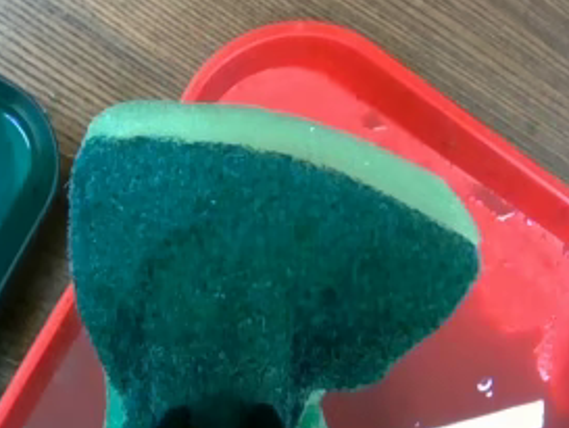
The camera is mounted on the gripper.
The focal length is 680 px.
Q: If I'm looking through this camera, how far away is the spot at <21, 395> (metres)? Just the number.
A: 0.221
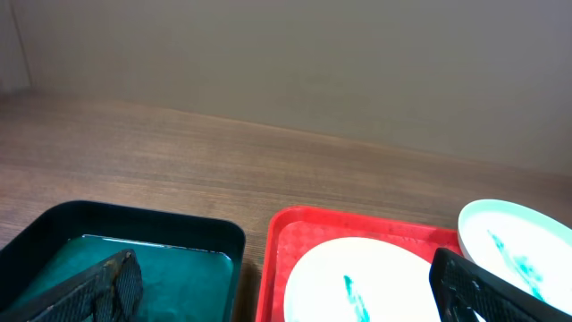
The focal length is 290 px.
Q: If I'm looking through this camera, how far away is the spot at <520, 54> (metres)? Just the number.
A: 0.526
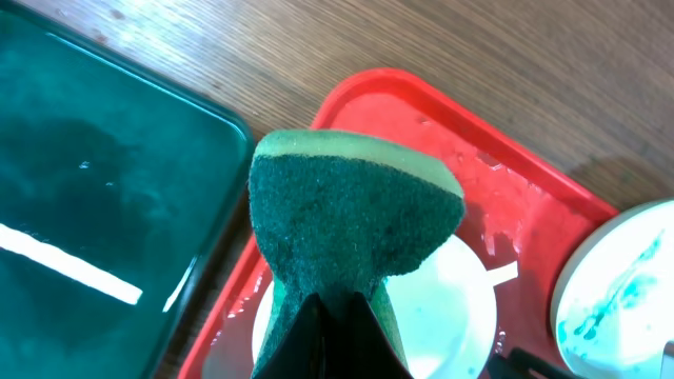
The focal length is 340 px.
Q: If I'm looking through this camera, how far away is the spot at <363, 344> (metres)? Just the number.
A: 0.065
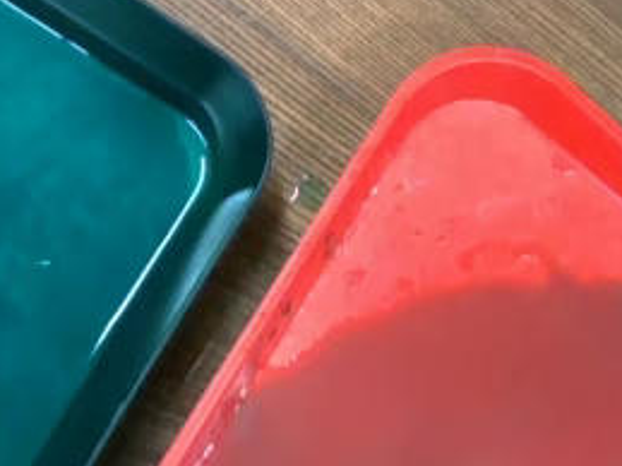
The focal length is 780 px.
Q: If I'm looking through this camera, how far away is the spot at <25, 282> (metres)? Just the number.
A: 0.229
